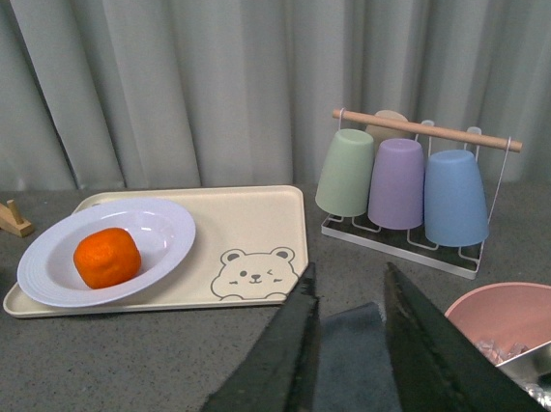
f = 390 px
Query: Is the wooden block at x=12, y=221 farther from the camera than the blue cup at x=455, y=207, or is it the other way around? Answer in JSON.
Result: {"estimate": "wooden block"}
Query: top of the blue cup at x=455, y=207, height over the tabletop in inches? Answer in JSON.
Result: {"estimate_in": 6.3}
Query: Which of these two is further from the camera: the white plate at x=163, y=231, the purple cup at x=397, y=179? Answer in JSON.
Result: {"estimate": "white plate"}
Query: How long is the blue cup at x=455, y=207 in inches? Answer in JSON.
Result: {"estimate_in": 4.6}
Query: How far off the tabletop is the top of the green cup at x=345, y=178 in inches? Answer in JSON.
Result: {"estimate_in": 6.4}
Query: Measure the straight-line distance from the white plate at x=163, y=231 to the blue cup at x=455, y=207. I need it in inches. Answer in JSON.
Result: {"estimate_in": 16.4}
